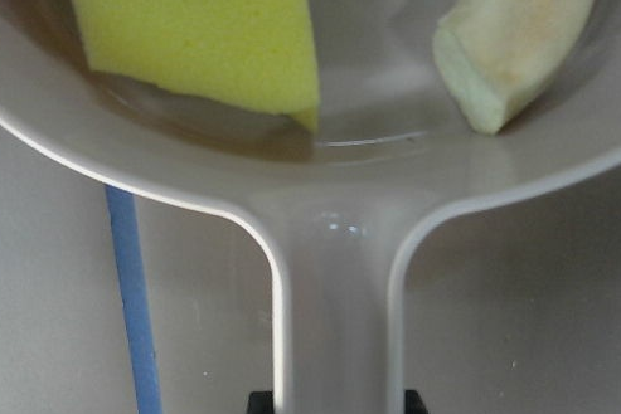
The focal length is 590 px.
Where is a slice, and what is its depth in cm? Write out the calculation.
Location: (509, 40)
Edge pixels: (456, 2), (558, 67)
Apparent size = sqrt((558 - 456)^2 + (67 - 2)^2) = 121 px
Actual size: about 3.4 cm
Distance from the camera = focal length * actual size / apparent size = 590 * 3.4 / 121 = 16.6 cm
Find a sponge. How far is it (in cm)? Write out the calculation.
Location: (208, 40)
Edge pixels: (86, 54), (315, 54)
Apparent size = 315 - 86 = 229 px
Actual size: about 6.6 cm
Distance from the camera = focal length * actual size / apparent size = 590 * 6.6 / 229 = 17.0 cm
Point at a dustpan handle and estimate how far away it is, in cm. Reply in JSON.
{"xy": [334, 355], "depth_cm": 14.0}
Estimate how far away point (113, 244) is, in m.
0.21
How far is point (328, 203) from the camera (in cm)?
14.2
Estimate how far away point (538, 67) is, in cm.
16.0
